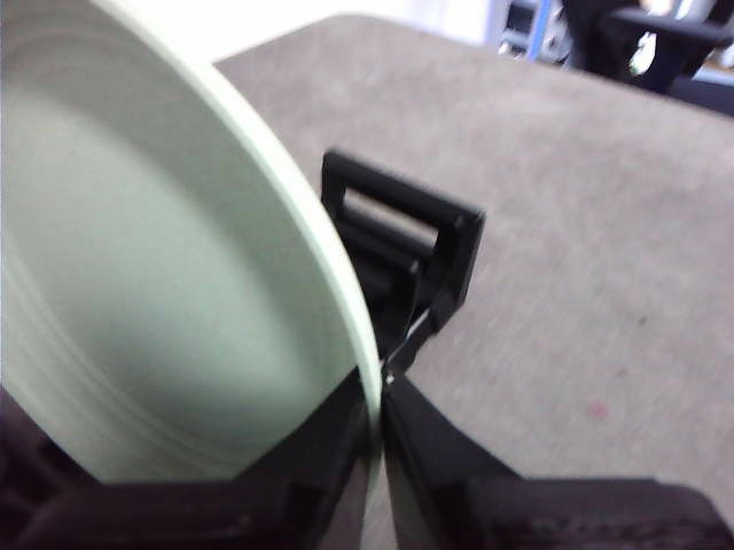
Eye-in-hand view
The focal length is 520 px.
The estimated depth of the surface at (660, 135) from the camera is 0.546 m.
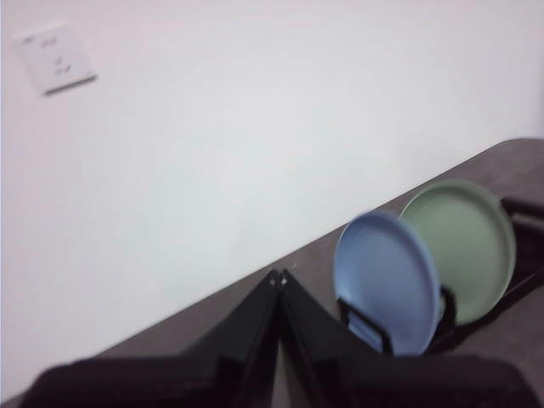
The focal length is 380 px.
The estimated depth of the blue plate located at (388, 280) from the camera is 0.499 m.
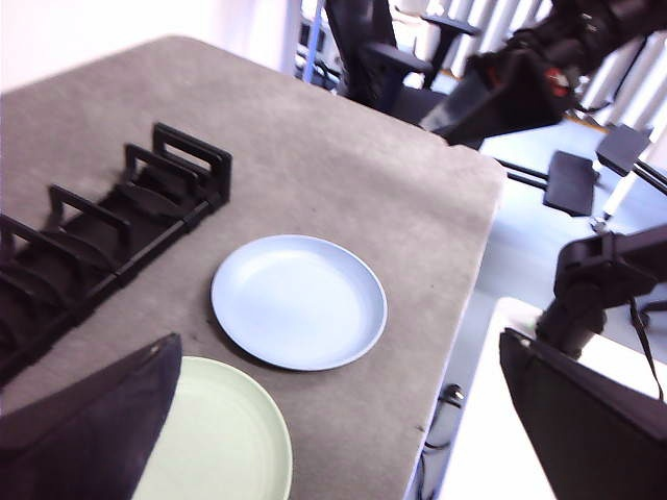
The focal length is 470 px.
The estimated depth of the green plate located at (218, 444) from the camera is 0.419 m.
